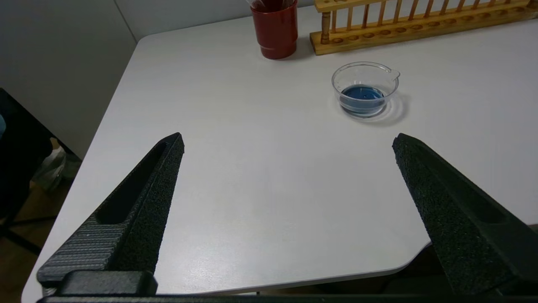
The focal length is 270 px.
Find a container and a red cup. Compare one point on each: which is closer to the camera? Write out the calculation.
Container: at (365, 89), depth ≈ 40.9 cm
Red cup: at (275, 30), depth ≈ 46.6 cm
Comparison: 40.9 < 46.6
Answer: container
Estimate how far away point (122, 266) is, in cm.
7.1
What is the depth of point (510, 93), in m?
0.363
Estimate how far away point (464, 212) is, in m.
0.077
